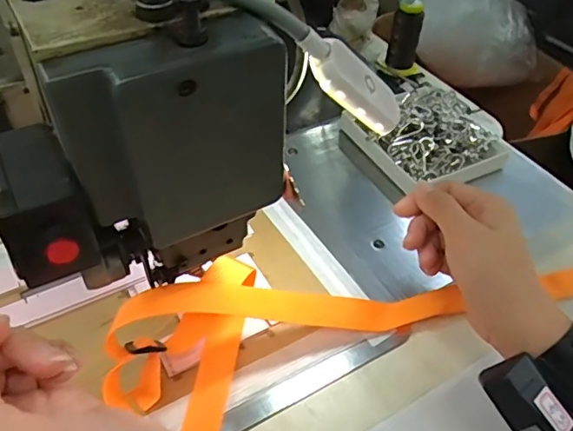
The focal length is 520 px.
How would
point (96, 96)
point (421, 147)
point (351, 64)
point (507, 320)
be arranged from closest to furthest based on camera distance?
1. point (96, 96)
2. point (351, 64)
3. point (507, 320)
4. point (421, 147)

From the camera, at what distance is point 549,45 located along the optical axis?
75.97 inches

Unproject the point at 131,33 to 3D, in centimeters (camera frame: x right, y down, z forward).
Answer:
(-6.8, -7.9, 22.8)

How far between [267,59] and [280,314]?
0.193 metres

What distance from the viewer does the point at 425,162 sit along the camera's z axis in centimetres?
50.1

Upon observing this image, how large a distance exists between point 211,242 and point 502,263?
187 millimetres

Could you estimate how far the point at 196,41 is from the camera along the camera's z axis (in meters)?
0.227

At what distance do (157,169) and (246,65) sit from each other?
0.064 meters

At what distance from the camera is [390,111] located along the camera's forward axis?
31.3 cm

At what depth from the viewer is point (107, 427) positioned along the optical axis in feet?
0.614

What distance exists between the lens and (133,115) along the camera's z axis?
8.76 inches

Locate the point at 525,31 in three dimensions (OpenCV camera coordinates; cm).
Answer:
(54.9, -42.2, 119.8)

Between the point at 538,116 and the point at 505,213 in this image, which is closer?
the point at 505,213

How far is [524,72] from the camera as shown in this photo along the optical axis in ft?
4.192

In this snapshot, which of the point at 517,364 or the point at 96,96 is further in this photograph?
the point at 517,364

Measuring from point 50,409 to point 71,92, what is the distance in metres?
0.137

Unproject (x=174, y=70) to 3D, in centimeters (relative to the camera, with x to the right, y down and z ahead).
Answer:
(-4.7, -6.1, 21.9)

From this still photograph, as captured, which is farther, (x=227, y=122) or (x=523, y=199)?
(x=523, y=199)

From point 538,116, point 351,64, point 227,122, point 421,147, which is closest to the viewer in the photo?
point 227,122

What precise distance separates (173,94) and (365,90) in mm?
117

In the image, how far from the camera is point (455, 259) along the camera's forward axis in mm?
354

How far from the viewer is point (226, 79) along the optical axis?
23.4cm

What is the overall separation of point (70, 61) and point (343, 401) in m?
0.272
